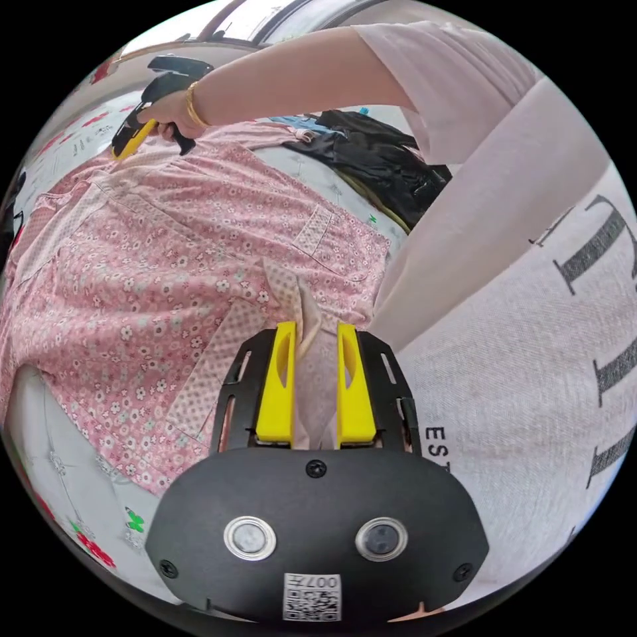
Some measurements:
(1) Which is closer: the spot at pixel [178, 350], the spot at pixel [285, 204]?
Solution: Pretty sure it's the spot at pixel [178, 350].
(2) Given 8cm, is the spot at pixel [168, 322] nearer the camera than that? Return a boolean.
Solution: False
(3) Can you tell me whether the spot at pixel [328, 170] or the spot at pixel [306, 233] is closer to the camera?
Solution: The spot at pixel [306, 233].
